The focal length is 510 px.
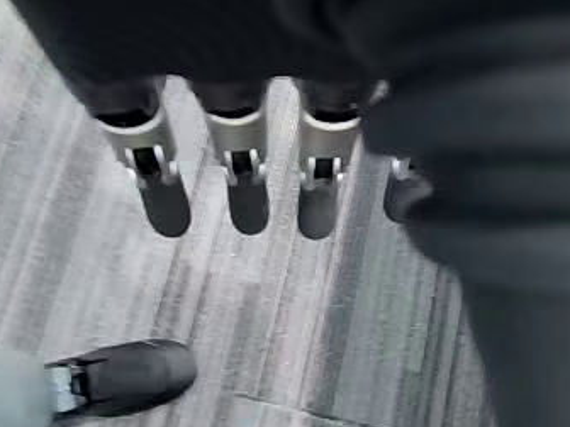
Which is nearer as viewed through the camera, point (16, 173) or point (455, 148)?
point (455, 148)

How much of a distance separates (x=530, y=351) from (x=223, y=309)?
18.54 inches

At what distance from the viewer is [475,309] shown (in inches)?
2.68

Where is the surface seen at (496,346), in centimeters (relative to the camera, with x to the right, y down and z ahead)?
(2.8, 1.8, 6.7)

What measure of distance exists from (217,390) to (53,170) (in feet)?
0.918

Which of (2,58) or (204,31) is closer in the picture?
(204,31)

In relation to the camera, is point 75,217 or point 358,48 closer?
point 358,48

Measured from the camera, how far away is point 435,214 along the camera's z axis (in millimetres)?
66

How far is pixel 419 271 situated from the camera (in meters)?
0.564

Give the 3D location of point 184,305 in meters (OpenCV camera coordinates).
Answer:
(-0.103, 0.094, 0.511)

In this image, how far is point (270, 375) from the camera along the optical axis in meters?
0.508

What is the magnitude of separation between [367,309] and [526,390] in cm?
48.9

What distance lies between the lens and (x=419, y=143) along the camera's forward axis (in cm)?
6.3

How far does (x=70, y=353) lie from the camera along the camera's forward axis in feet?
1.574

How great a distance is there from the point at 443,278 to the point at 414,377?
11.3 cm

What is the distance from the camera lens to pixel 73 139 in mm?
540

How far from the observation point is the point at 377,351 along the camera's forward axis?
1.751 ft

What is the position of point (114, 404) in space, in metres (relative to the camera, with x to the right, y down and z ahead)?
(-0.152, 0.170, 0.437)

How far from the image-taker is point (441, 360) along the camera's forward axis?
1.782 feet

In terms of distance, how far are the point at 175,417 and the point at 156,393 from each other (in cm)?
4.3

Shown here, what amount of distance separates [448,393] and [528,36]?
21.59 inches
